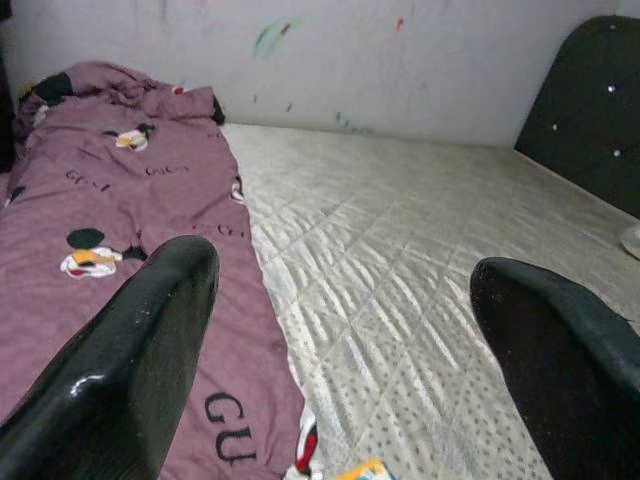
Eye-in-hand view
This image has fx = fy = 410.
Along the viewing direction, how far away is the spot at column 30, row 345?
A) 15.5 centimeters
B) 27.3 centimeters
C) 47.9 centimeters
C) 47.9 centimeters
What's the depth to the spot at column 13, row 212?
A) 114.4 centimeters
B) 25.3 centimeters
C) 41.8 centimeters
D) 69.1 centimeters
D) 69.1 centimeters
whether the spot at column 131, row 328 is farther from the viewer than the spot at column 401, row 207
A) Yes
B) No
B) No
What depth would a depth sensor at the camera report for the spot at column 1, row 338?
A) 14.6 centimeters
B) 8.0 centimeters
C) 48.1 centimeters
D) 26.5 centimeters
C) 48.1 centimeters
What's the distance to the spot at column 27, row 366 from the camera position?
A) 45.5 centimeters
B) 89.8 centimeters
A) 45.5 centimeters
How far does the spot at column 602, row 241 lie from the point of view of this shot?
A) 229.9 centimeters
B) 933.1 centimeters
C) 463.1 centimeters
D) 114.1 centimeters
D) 114.1 centimeters
